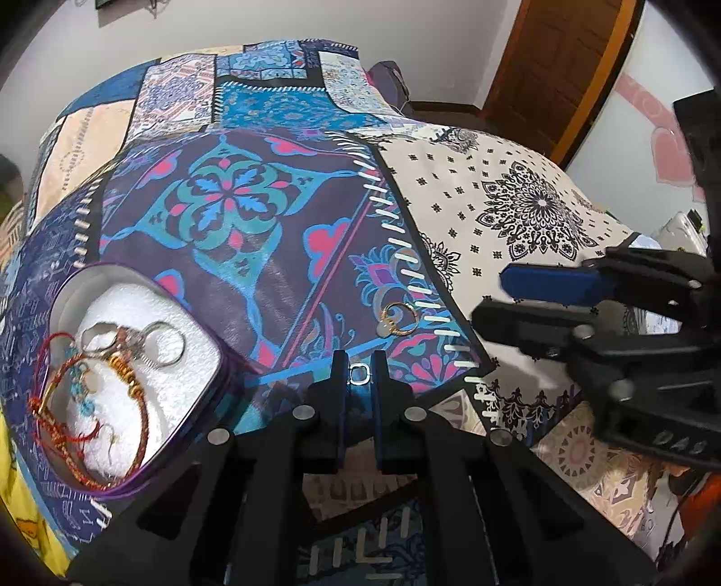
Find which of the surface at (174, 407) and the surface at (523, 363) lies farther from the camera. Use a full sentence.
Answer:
Out of the surface at (174, 407) and the surface at (523, 363), the one further from the camera is the surface at (523, 363).
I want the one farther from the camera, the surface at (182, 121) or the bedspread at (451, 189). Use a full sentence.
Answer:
From the camera's viewpoint, the farther of the surface at (182, 121) and the bedspread at (451, 189) is the surface at (182, 121).
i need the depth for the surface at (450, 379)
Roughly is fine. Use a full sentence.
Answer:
The camera is separated from the surface at (450, 379) by 126 mm.
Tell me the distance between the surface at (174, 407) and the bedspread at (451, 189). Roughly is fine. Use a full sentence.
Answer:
Between the surface at (174, 407) and the bedspread at (451, 189), the distance is 216 mm.
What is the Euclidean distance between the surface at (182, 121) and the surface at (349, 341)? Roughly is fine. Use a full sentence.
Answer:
The actual distance between the surface at (182, 121) and the surface at (349, 341) is close to 455 mm.
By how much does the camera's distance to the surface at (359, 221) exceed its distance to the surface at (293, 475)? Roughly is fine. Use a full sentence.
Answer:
Behind the surface at (293, 475), at a greater camera distance, sits the surface at (359, 221), by 103 mm.
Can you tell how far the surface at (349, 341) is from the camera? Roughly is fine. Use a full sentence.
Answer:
The distance from the camera to the surface at (349, 341) comes out to 132 mm.
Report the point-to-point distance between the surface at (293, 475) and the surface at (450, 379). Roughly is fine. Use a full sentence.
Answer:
The surface at (293, 475) and the surface at (450, 379) sit about 93 mm from each other.
